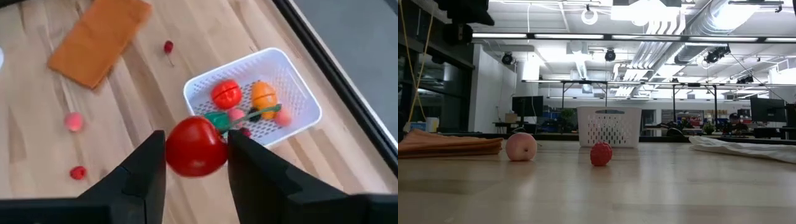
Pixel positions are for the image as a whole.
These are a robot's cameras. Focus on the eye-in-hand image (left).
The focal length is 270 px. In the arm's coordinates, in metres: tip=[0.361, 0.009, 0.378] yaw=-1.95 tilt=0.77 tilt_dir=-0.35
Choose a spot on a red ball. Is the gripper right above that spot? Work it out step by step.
Red ball: pixel (195, 147)
Spot straight below the gripper: (200, 142)
Gap right in the picture: about -0.002 m
Gap up in the picture: about -0.005 m
Picture right, in the arm's axes = (cos(yaw), sin(yaw)) = (cos(-1.95), sin(-1.95)) = (-0.370, -0.929)
Picture up, in the arm's axes = (-sin(yaw), cos(yaw)) = (0.929, -0.370)
Move = gap right * picture right + gap up * picture up = -0.002 * (-0.370, -0.929) + (-0.005) * (0.929, -0.370) = (-0.004, 0.004) m
Target = tip + move = (0.361, 0.009) + (-0.004, 0.004) = (0.357, 0.013) m
Length of the move = sqrt((-0.004)^2 + 0.004^2) = 0.006 m
Lined up (within 0.02 m)? 0.006 < 0.02, so yes
